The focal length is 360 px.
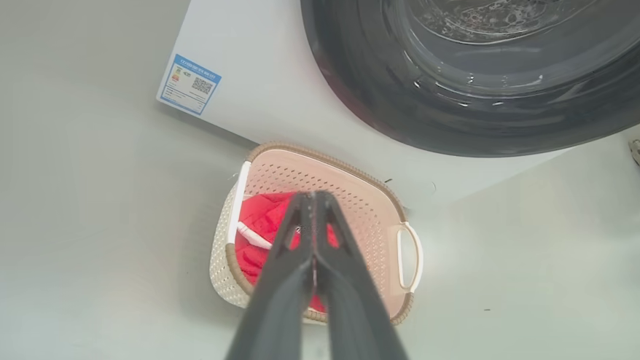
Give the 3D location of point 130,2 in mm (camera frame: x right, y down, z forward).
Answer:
(-368, -346, 679)

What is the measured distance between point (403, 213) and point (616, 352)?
1119mm

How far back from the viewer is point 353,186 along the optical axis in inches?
24.32

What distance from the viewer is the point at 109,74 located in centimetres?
59.4

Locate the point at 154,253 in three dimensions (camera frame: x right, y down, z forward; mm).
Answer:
(-240, 108, 516)

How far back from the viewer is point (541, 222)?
4.004ft

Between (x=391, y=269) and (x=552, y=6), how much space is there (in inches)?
16.68

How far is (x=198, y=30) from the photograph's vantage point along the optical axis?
0.461m

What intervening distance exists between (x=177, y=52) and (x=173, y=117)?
6.25 inches

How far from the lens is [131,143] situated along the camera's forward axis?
1.856 ft

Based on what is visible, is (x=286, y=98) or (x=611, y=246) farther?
(x=611, y=246)

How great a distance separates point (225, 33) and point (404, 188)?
46.2 cm

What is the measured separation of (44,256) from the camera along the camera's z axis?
442 mm

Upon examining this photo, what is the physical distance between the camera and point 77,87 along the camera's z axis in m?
0.554

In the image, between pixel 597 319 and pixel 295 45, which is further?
pixel 597 319

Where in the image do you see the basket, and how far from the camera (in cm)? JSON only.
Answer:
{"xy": [364, 210], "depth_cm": 65.2}

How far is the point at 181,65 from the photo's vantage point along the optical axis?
516 mm

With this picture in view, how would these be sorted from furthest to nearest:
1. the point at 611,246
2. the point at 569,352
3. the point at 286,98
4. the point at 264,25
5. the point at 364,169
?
the point at 611,246, the point at 569,352, the point at 364,169, the point at 286,98, the point at 264,25
